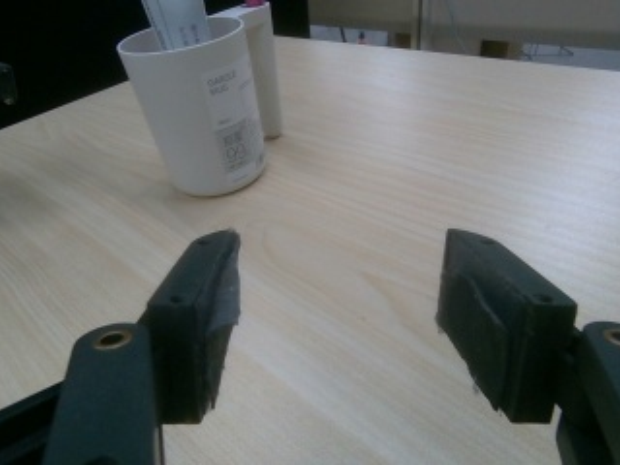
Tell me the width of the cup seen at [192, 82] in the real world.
Around 0.068 metres, I'd say.
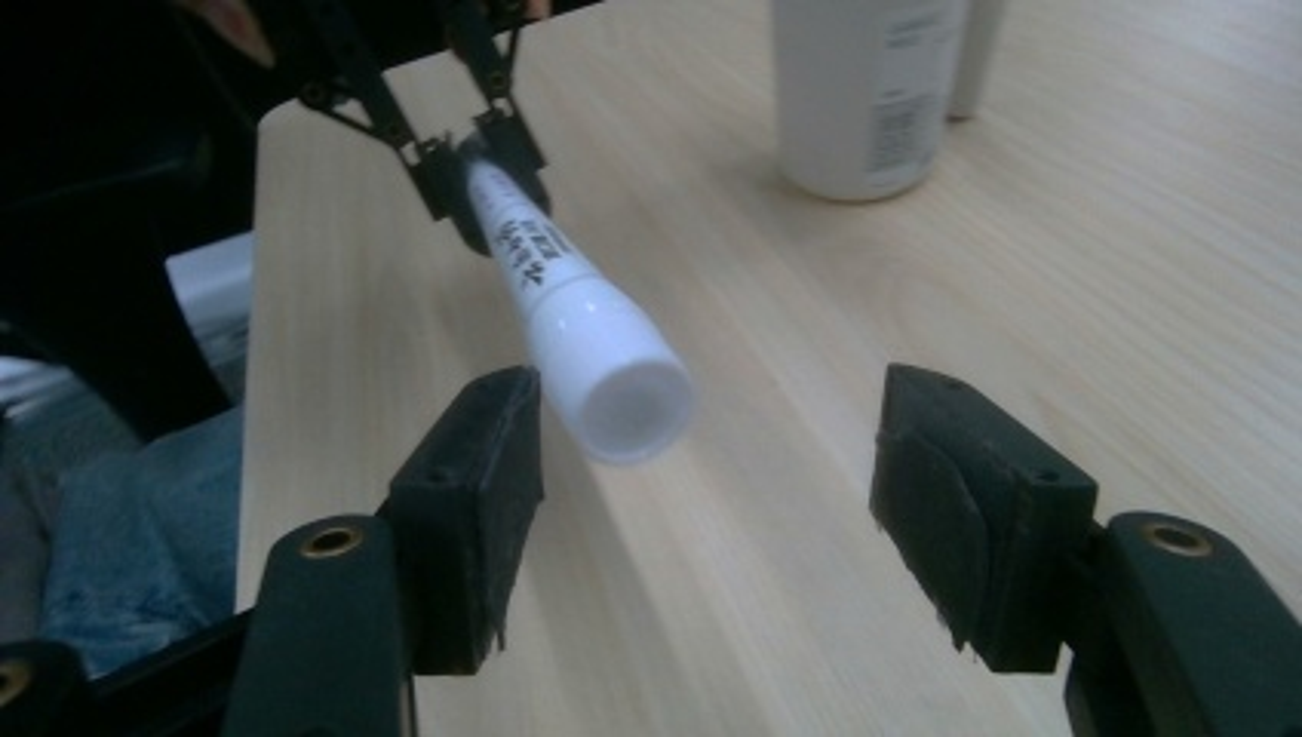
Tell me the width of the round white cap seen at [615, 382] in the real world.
Around 0.025 metres, I'd say.
